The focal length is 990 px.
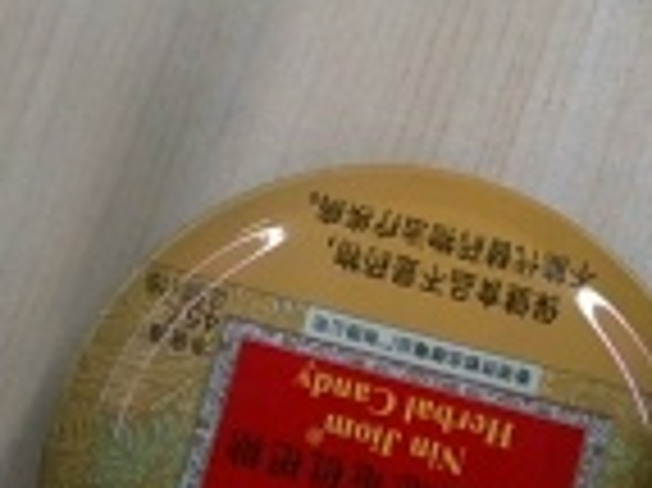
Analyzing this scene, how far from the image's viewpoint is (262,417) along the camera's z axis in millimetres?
101

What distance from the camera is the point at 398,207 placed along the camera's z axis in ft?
0.348

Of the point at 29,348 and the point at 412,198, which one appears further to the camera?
the point at 29,348

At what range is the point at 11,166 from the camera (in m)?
0.131

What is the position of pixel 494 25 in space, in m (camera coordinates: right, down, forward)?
(0.023, -0.030, 0.137)

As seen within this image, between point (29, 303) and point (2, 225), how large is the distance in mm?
11

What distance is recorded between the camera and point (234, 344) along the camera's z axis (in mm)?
103

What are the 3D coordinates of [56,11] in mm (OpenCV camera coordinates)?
(-37, -32, 136)

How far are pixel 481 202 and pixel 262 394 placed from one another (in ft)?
0.101

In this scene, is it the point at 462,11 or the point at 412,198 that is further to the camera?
the point at 462,11

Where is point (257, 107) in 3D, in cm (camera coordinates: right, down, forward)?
(-0.9, -1.8, 13.4)

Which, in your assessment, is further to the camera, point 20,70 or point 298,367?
point 20,70

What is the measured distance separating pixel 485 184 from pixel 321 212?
1.8 cm

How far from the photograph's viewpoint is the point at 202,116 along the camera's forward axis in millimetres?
133

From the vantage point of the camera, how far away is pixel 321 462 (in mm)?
100

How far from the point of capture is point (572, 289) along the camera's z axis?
10.4cm

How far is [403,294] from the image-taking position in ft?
0.342

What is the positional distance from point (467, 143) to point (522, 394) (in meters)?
0.042

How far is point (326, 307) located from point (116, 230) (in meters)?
0.039

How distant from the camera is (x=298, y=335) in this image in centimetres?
10.3

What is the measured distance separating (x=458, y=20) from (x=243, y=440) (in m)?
0.067
